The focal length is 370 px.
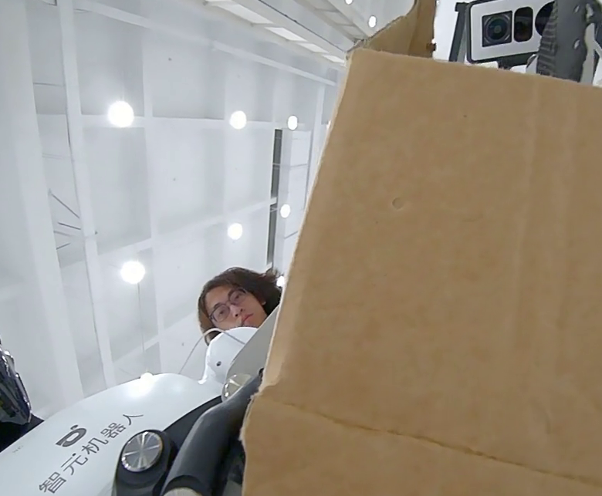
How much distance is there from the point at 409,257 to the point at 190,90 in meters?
3.721

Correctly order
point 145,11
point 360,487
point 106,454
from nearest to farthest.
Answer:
1. point 360,487
2. point 106,454
3. point 145,11

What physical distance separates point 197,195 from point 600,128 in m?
3.733

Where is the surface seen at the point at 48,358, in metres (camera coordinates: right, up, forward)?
(-1.690, -0.732, 2.564)

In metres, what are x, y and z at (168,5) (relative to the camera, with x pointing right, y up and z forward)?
(-1.067, 1.921, 3.045)

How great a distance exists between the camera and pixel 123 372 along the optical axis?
125.98 inches

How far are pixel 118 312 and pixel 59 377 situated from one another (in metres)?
0.623

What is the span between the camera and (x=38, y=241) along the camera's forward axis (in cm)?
237.7

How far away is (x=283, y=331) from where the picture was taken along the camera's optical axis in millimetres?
60

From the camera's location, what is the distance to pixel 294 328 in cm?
6.0

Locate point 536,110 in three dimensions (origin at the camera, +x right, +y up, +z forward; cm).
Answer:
(4.4, 2.7, 6.7)

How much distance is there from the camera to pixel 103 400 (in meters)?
0.312

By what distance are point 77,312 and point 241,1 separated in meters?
2.744

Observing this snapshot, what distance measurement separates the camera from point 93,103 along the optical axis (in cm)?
268.4

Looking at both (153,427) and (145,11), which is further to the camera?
(145,11)

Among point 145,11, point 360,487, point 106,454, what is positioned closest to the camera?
point 360,487

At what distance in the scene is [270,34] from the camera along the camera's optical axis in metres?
3.976

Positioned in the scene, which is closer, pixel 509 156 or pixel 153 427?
pixel 509 156

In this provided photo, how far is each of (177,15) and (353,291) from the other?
3757 mm

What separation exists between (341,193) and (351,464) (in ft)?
0.145

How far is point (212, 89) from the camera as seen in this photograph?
3.577 metres

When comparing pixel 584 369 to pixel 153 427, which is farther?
pixel 153 427

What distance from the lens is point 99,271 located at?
2.813 meters
